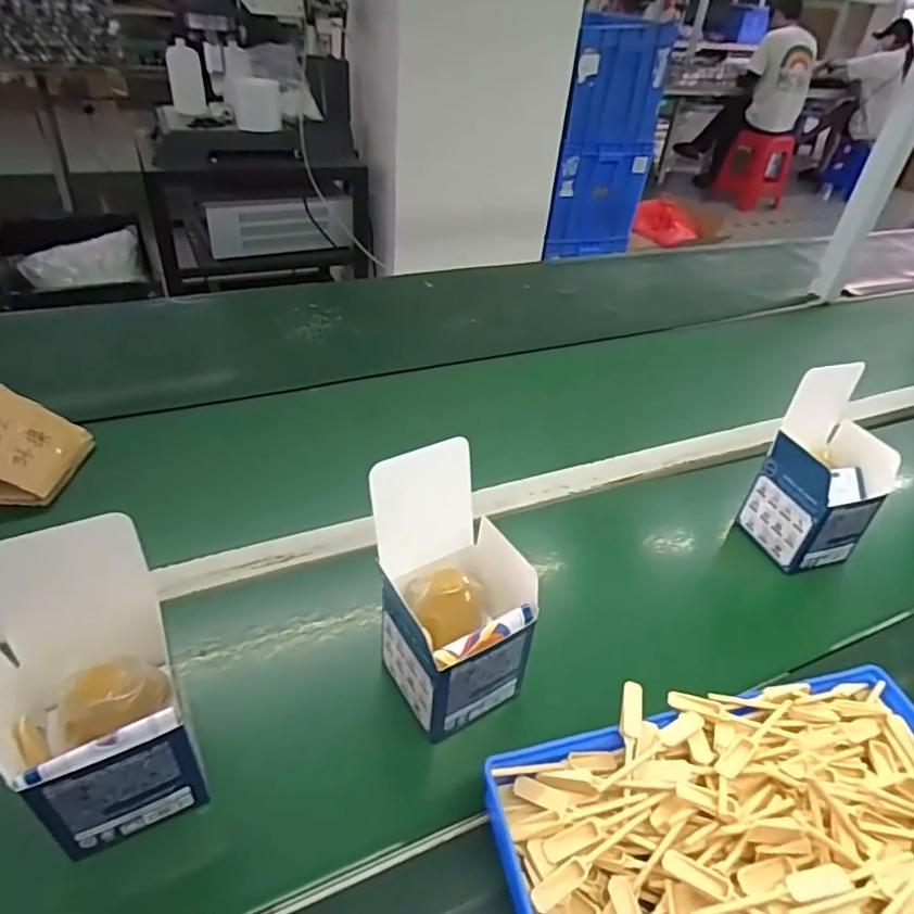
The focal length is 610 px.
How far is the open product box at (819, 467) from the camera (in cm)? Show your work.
Edge pixels: (864, 364), (771, 559)
True size ~ 20.9 cm
Apparent size = sqrt((864 - 771)**2 + (559 - 364)**2) = 216 px
Distance from the camera = focal length * true size / apparent size = 610 * 20.9 / 216 = 59.0 cm
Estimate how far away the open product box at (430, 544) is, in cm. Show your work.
Edge pixels: (444, 440), (467, 725)
True size ~ 20.3 cm
Apparent size = sqrt((467 - 444)**2 + (725 - 440)**2) = 286 px
Distance from the camera = focal length * true size / apparent size = 610 * 20.3 / 286 = 43.3 cm
